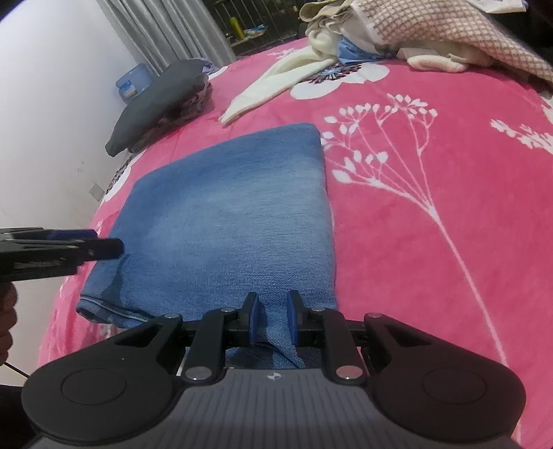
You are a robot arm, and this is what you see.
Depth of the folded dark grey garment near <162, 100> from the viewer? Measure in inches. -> around 19.4 inches
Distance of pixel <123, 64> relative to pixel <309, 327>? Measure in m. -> around 2.140 meters
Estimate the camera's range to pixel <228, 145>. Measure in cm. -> around 25.7 centimeters
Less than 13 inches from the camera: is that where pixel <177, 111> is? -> no
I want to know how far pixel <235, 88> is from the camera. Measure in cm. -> around 58.3 centimeters
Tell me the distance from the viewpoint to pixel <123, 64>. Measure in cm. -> around 133.8 centimeters
